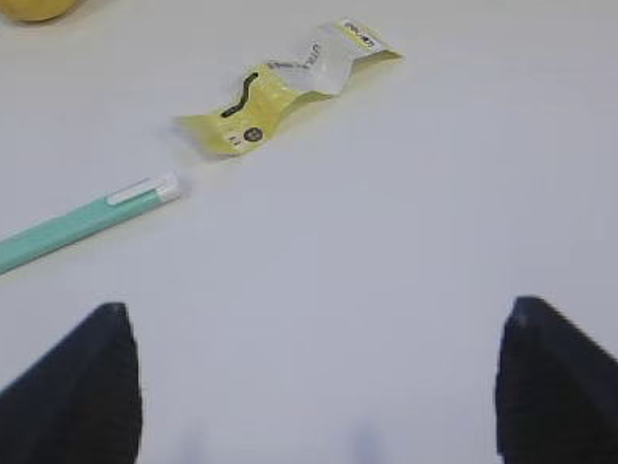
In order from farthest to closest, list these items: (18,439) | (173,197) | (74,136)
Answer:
(74,136) > (173,197) > (18,439)

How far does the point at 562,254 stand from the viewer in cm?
37.6

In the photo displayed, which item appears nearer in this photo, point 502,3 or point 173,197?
point 173,197

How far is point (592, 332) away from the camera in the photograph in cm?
35.4

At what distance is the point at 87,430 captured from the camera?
0.098 m

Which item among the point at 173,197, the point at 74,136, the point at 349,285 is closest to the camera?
the point at 349,285

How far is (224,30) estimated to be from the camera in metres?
0.483

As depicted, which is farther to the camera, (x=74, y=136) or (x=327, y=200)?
(x=74, y=136)

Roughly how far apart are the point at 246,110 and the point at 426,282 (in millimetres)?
148

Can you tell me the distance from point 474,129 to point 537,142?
34 mm

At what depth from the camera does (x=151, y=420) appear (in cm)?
34.8

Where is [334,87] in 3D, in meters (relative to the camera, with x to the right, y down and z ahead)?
(0.015, -0.084, 0.442)

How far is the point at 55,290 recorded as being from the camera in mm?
386

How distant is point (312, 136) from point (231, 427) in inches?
6.50

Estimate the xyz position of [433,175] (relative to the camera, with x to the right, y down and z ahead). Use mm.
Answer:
(66, -30, 408)

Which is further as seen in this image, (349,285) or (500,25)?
(500,25)

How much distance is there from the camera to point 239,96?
44.9 centimetres

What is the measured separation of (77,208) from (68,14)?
161 millimetres

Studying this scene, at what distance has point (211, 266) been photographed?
38.7 cm

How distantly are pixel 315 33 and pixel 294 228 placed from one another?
0.135 meters

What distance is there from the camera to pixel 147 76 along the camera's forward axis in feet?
1.523

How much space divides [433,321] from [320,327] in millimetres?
53

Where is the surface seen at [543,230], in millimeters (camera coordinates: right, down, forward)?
(116, -1, 384)
